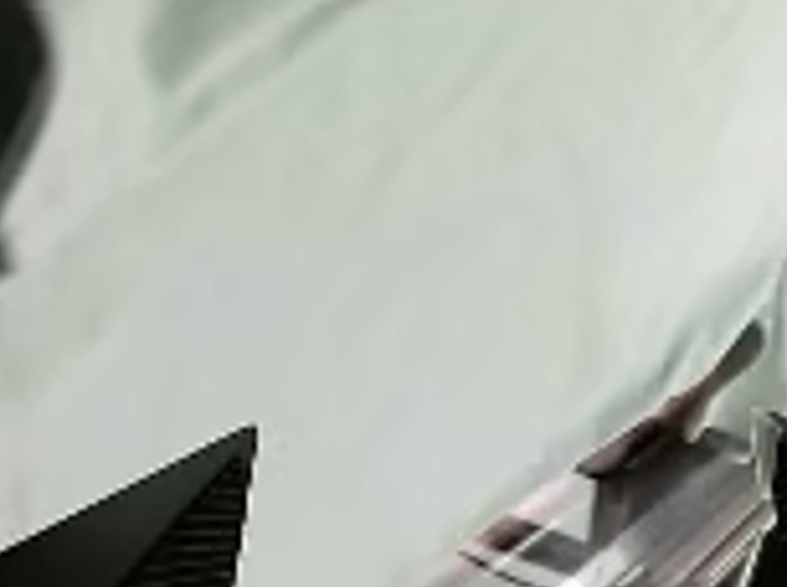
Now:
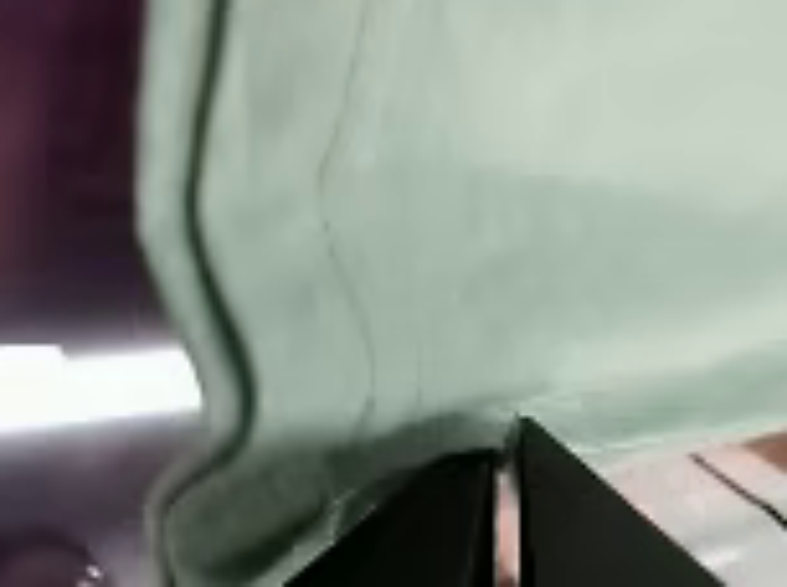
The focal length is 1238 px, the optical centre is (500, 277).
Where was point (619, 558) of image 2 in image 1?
on the gripper
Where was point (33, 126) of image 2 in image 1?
out of view
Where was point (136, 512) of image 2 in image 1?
out of view
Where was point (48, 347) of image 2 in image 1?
out of view
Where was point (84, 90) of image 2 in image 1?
out of view
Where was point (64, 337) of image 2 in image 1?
out of view
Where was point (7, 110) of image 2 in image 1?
out of view
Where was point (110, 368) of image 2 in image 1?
out of view
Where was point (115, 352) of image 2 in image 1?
out of view
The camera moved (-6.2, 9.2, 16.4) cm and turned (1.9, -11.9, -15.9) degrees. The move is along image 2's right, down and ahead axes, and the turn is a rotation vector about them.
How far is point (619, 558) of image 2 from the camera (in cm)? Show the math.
In image 1: it moves with the camera, so can't triangulate
Depth by eye ≈ 12.8 cm
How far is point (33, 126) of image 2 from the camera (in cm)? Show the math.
In image 1: out of view, so can't triangulate
Depth by eye ≈ 11.4 cm
